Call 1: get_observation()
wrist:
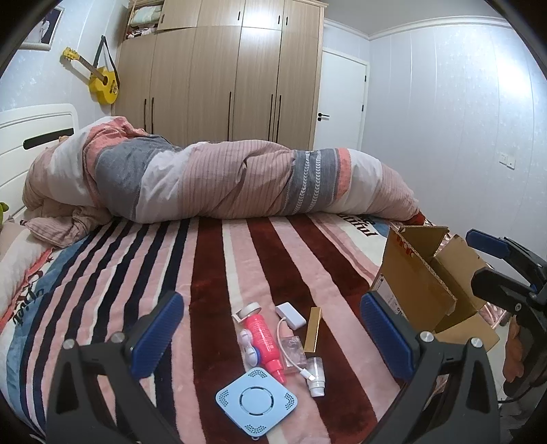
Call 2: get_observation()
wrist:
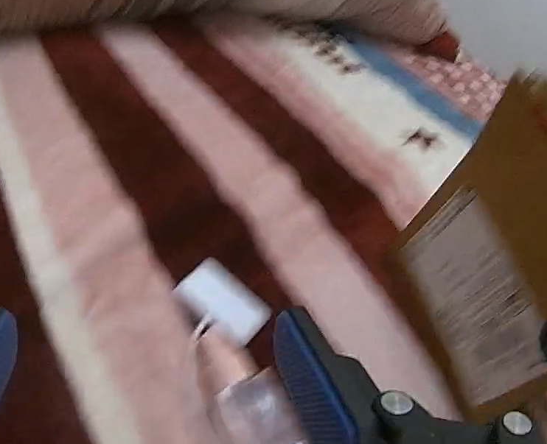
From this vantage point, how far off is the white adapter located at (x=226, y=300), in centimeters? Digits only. 26.6
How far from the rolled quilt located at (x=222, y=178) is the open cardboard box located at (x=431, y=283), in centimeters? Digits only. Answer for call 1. 53.5
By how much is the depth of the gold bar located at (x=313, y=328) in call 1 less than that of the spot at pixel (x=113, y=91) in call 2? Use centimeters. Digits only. 8.7
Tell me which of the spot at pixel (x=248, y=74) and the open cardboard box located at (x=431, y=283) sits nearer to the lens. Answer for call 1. open cardboard box located at (x=431, y=283)
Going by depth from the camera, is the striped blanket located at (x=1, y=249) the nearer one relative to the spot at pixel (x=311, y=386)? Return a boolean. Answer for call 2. False
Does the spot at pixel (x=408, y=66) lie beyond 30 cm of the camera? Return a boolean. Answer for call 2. True
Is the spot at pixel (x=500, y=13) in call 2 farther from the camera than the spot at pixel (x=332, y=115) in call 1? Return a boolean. False
